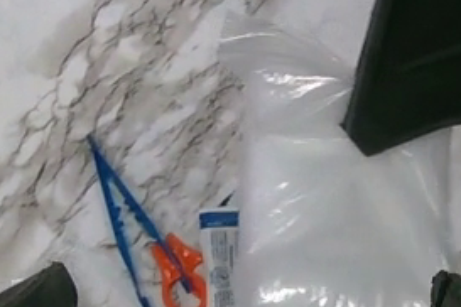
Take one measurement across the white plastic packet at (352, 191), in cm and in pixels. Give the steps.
Real span: about 6.6 cm
Opposite edges: (238, 191), (444, 191)
Span in the image = 444 - 238 = 206 px
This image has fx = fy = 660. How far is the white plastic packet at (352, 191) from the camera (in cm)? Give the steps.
Distance from the camera = focal length * real span / span in the image = 660 * 6.6 / 206 = 21.1 cm
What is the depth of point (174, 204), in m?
0.37
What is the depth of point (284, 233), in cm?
20.4
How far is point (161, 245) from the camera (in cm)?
36.0
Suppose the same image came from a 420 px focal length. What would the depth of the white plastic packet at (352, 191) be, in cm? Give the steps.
Distance from the camera = focal length * real span / span in the image = 420 * 6.6 / 206 = 13.5 cm
